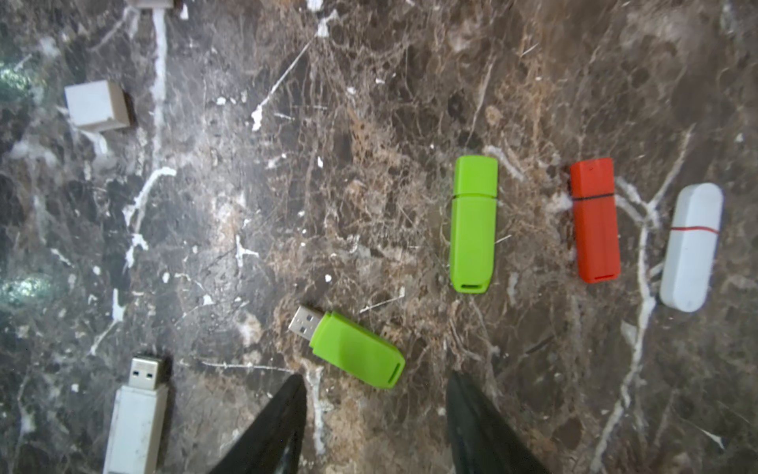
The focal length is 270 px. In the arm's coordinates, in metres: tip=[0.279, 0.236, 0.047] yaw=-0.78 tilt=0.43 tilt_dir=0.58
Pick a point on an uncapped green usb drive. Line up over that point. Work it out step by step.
Uncapped green usb drive: at (352, 348)
Where the gripper would land: (374, 350)
Offset right in the picture ≈ -0.009 m
Offset up in the picture ≈ 0.001 m
Picture right, in the arm's axes = (cos(yaw), sin(yaw)) = (cos(-0.78), sin(-0.78)) = (0.711, -0.703)
Picture up, in the arm's axes = (-sin(yaw), cos(yaw)) = (0.703, 0.711)
Move = offset right · picture right + offset up · picture up = -0.009 · (0.711, -0.703) + 0.001 · (0.703, 0.711) = (-0.006, 0.007) m
New position = tip + move = (0.279, 0.236) + (-0.006, 0.007) = (0.273, 0.243) m
Length of the move = √((-0.006)² + 0.007²) = 0.009 m
Lined up already (within 0.02 m)? 0.009 < 0.02, so yes
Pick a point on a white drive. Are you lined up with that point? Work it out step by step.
White drive: at (691, 246)
Where the gripper would land: (374, 350)
Offset right in the picture ≈ 0.156 m
Offset up in the picture ≈ 0.046 m
Picture right, in the arm's axes = (cos(yaw), sin(yaw)) = (cos(-0.78), sin(-0.78)) = (0.711, -0.703)
Picture up, in the arm's axes = (-sin(yaw), cos(yaw)) = (0.703, 0.711)
Move = offset right · picture right + offset up · picture up = 0.156 · (0.711, -0.703) + 0.046 · (0.703, 0.711) = (0.143, -0.077) m
New position = tip + move = (0.279, 0.236) + (0.143, -0.077) = (0.422, 0.159) m
Length of the move = √(0.143² + (-0.077)²) = 0.162 m
Lined up (within 0.02 m)? 0.162 ≥ 0.02, so no
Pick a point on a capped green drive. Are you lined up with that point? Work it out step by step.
Capped green drive: at (472, 229)
Where the gripper would land: (374, 350)
Offset right in the picture ≈ 0.045 m
Offset up in the picture ≈ 0.053 m
Picture right, in the arm's axes = (cos(yaw), sin(yaw)) = (cos(-0.78), sin(-0.78)) = (0.711, -0.703)
Picture up, in the arm's axes = (-sin(yaw), cos(yaw)) = (0.703, 0.711)
Move = offset right · picture right + offset up · picture up = 0.045 · (0.711, -0.703) + 0.053 · (0.703, 0.711) = (0.069, 0.006) m
New position = tip + move = (0.279, 0.236) + (0.069, 0.006) = (0.348, 0.242) m
Length of the move = √(0.069² + 0.006²) = 0.069 m
Lined up (within 0.02 m)? 0.069 ≥ 0.02, so no
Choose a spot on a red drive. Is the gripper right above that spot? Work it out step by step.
Red drive: at (595, 221)
Where the gripper would land: (374, 350)
Offset right in the picture ≈ 0.106 m
Offset up in the picture ≈ 0.057 m
Picture right, in the arm's axes = (cos(yaw), sin(yaw)) = (cos(-0.78), sin(-0.78)) = (0.711, -0.703)
Picture up, in the arm's axes = (-sin(yaw), cos(yaw)) = (0.703, 0.711)
Move = offset right · picture right + offset up · picture up = 0.106 · (0.711, -0.703) + 0.057 · (0.703, 0.711) = (0.115, -0.034) m
New position = tip + move = (0.279, 0.236) + (0.115, -0.034) = (0.394, 0.202) m
Length of the move = √(0.115² + (-0.034)²) = 0.120 m
Lined up (within 0.02 m)? 0.120 ≥ 0.02, so no
